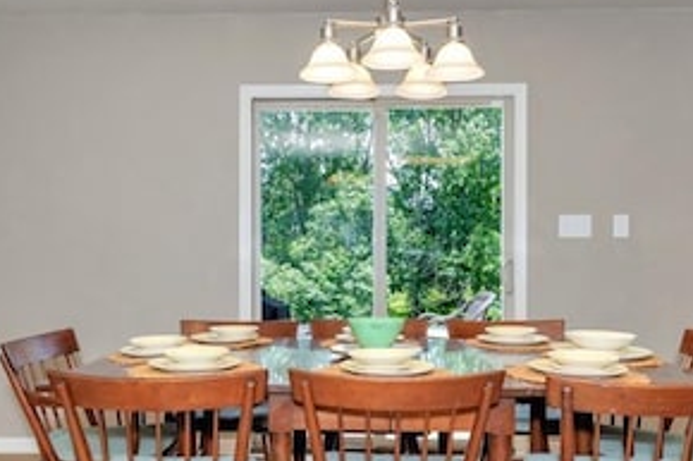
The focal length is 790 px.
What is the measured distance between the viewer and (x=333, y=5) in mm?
4381

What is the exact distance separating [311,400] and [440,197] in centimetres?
286

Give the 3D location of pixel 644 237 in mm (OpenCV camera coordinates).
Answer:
(1643, 51, 4367)

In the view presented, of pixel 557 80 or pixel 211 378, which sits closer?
pixel 211 378

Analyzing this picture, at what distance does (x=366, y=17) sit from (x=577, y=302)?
76.2 inches

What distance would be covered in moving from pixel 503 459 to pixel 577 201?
8.83 ft

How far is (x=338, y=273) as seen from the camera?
4514 millimetres

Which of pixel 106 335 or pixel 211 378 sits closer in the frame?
pixel 211 378

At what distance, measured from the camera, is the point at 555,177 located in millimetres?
4405

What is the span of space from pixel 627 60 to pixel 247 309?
2.49 metres

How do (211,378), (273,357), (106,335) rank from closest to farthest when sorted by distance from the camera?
1. (211,378)
2. (273,357)
3. (106,335)

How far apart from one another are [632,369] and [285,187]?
8.75 ft

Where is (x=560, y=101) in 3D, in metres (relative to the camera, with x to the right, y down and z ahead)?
(1.17, -0.69, 4.43)

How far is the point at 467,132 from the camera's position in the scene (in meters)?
4.55

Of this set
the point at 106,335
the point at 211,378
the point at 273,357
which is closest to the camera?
the point at 211,378

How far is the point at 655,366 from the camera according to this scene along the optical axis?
91.1 inches

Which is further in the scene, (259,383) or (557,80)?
(557,80)

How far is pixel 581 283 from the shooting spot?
4366 mm

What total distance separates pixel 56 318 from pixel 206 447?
1929 millimetres

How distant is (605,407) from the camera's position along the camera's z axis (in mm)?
1721

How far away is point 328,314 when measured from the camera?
4.49m

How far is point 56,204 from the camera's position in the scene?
4.47 m

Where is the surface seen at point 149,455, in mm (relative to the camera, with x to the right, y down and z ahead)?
(-607, 695, 2371)
